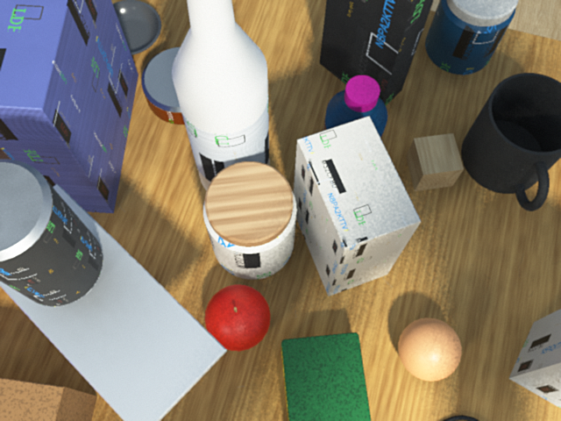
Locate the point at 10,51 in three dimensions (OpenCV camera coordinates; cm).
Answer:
(-20.5, -12.1, 45.8)

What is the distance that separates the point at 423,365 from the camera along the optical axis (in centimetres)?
53.3

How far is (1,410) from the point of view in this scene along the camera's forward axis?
0.469 meters

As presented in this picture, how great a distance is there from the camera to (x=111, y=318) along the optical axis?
1.483 feet

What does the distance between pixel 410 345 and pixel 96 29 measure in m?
0.400

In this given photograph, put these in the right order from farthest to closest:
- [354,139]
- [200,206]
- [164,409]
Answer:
[200,206] → [354,139] → [164,409]

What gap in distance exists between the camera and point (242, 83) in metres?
0.457

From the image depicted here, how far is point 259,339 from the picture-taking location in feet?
1.815

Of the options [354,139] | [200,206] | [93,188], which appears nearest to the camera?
[354,139]

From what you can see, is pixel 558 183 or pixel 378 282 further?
pixel 558 183

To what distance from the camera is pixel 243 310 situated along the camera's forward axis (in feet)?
1.775

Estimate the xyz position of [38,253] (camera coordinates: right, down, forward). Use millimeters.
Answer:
(-145, 25, 361)

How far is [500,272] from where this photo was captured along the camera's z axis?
2.015 ft

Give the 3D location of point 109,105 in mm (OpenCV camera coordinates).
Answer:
(-169, -103, 595)

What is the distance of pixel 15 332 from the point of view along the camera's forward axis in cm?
58.8

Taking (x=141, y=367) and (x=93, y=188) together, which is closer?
(x=141, y=367)

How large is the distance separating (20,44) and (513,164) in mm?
451

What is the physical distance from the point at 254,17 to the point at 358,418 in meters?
0.471

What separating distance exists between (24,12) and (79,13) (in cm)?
4.5

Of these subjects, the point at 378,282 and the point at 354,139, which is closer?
the point at 354,139

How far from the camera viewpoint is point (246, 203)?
1.700 ft

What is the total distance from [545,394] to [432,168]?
23.6 centimetres

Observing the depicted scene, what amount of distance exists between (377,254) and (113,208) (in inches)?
11.23
